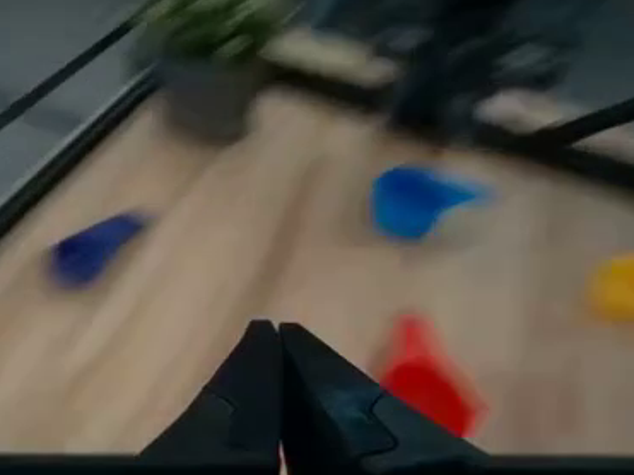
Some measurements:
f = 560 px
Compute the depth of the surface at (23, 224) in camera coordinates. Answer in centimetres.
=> 54.2 cm
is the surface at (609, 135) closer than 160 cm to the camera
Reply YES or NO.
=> YES
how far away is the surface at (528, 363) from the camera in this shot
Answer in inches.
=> 21.8 in
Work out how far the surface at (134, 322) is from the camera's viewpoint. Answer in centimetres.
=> 49.0 cm
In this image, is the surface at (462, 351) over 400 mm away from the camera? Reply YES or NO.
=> YES
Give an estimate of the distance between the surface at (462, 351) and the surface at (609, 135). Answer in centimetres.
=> 48.8 cm
